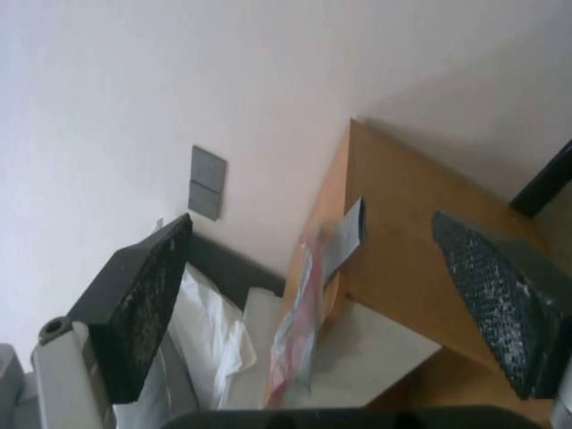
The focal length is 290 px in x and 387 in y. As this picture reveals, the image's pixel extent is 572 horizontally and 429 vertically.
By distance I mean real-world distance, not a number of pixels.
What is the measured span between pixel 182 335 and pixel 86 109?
0.52 metres

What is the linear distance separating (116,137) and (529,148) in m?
0.91

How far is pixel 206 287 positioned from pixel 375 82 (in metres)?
0.61

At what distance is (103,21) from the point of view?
1.798 feet

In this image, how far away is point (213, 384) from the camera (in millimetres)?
808

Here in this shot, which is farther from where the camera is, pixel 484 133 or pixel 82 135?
pixel 82 135

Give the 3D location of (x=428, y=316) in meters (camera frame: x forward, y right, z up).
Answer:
(0.399, 0.199, -0.108)

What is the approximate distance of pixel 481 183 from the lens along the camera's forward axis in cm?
60.6

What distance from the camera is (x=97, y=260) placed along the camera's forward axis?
3.540 feet

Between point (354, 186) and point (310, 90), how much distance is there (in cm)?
16.9

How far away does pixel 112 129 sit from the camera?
2.316ft

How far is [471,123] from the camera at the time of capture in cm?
52.9

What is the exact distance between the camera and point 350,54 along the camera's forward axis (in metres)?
0.50

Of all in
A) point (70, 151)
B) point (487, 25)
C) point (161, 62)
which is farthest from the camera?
point (70, 151)

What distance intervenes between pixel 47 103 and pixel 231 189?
472 mm

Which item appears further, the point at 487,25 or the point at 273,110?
the point at 273,110

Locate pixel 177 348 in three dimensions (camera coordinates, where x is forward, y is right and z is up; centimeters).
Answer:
(84.7, -32.1, -29.9)

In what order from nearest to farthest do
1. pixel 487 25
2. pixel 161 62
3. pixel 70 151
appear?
1. pixel 487 25
2. pixel 161 62
3. pixel 70 151

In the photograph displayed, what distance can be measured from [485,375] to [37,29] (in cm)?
105.5

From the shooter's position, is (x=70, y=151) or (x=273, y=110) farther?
(x=70, y=151)

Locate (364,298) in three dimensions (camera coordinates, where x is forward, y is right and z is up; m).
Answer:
(0.380, 0.103, -0.085)

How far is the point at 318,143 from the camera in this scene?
614 millimetres

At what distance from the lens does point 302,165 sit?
25.77 inches
